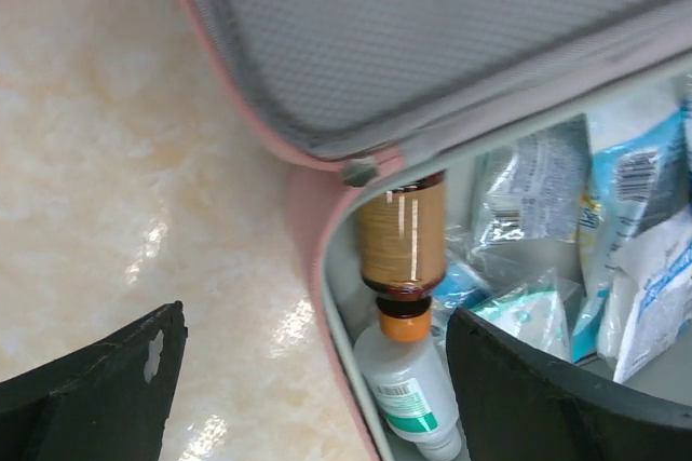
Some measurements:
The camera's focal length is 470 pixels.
Tell me the sideways offset of the brown orange-capped bottle seen at 399,218 relative to the end effector.
Best guess: 4.0 cm to the right.
The cap seen at 403,315, left of the hand or right of it?
Right!
What's the camera's distance to the cap seen at 403,315?
It's about 24.1 cm away.
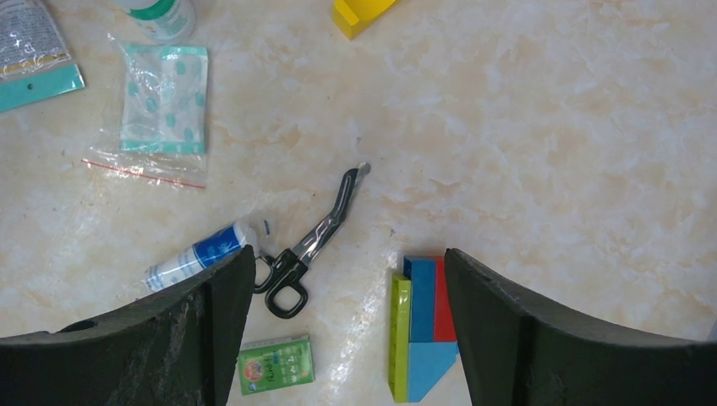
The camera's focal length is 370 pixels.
Tell me the sideways offset of the white pill bottle seen at 165,17 relative to the end effector.
Best guess: 13.9 cm to the left.
The teal-topped packet seen at 167,69, left of the hand or right of it?
Left!
What's the camera's distance to the green box seen at 275,364?
It's about 29.0 cm away.
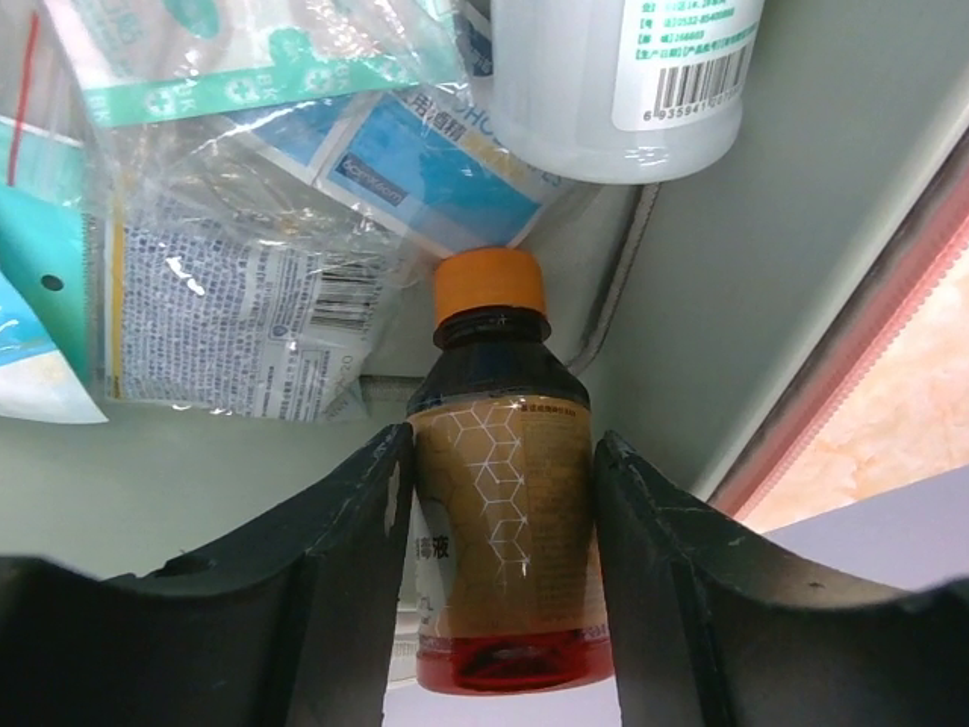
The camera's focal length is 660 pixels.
Tell me the sideways offset of the orange cap relative to the end effector.
Best guess: 0.2 cm to the left.
What's the camera's distance to the orange cap?
It's about 14.5 cm away.
